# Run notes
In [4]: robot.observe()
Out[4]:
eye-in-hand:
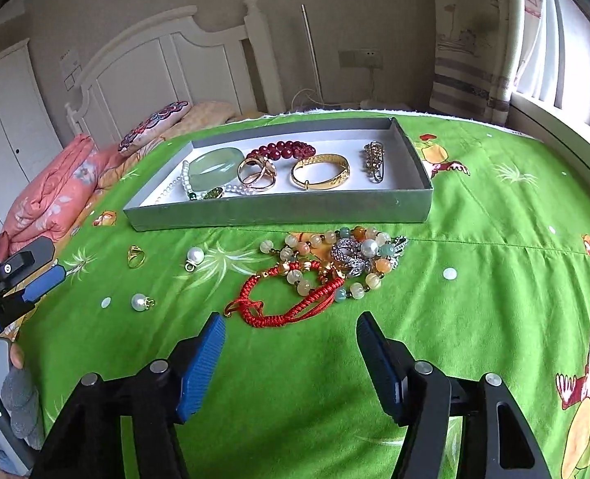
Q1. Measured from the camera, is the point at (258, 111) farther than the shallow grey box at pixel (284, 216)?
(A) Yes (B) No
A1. (A) Yes

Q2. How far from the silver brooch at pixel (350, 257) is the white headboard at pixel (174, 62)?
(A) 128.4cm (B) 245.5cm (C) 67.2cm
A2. (A) 128.4cm

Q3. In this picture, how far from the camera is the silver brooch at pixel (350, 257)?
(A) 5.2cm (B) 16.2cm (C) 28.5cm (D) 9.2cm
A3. (B) 16.2cm

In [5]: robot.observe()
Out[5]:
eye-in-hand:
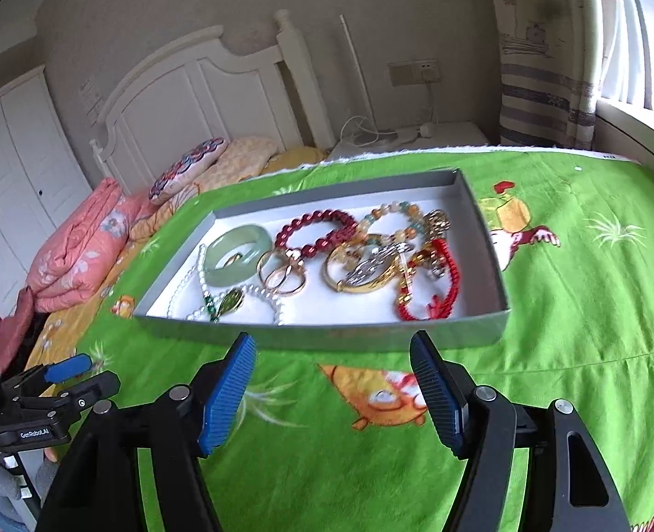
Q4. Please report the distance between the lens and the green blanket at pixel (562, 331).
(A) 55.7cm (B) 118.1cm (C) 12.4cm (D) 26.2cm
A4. (C) 12.4cm

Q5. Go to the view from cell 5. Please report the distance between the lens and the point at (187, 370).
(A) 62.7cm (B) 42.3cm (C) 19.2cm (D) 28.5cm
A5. (C) 19.2cm

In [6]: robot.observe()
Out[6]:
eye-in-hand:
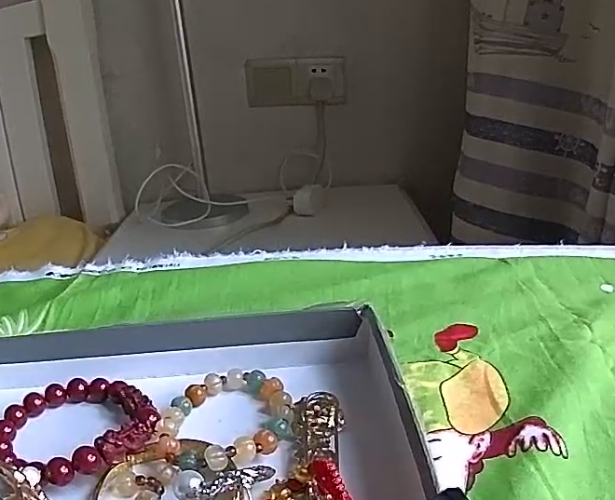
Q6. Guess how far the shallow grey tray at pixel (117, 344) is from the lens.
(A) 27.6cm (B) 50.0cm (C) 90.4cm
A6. (A) 27.6cm

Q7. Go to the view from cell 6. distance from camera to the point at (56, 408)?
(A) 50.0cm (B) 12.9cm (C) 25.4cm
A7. (C) 25.4cm

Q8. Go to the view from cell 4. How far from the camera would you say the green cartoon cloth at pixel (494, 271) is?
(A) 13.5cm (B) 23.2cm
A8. (A) 13.5cm

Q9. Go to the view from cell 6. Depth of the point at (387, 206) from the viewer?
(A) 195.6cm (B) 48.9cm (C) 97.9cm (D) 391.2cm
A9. (C) 97.9cm

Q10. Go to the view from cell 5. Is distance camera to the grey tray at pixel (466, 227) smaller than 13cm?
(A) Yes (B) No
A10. (B) No

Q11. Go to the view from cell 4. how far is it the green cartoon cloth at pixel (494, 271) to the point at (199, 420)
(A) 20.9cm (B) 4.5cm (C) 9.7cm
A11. (A) 20.9cm

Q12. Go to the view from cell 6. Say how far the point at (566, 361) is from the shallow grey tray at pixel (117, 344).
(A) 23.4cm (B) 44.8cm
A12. (A) 23.4cm

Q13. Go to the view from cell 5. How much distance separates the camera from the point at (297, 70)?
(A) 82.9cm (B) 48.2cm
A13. (A) 82.9cm

